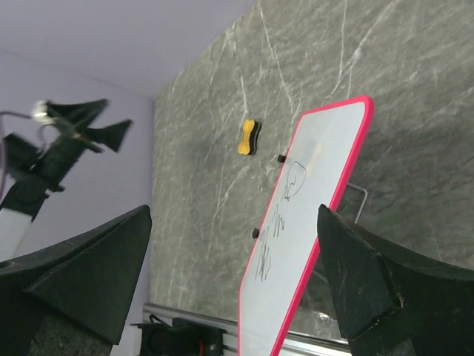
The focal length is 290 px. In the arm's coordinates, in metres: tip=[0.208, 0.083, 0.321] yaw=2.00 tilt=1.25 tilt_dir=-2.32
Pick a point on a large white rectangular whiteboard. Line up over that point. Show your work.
Large white rectangular whiteboard: pixel (329, 135)
Going straight down, the gripper lands at: (438, 224)
Gap right in the picture ≈ -0.050 m
Gap up in the picture ≈ 0.094 m
Picture right, in the arm's axes = (cos(yaw), sin(yaw)) = (cos(2.00), sin(2.00)) = (-0.416, 0.909)
Picture up, in the arm's axes = (-sin(yaw), cos(yaw)) = (-0.909, -0.416)
Move = gap right × picture right + gap up × picture up = -0.050 × (-0.416, 0.909) + 0.094 × (-0.909, -0.416) = (-0.065, -0.085) m
New position = tip + move = (0.208, 0.083) + (-0.065, -0.085) = (0.143, -0.002) m
Length of the move = √((-0.065)² + (-0.085)²) = 0.107 m
Lined up to begin with (within 0.02 m)? 0.107 ≥ 0.02, so no
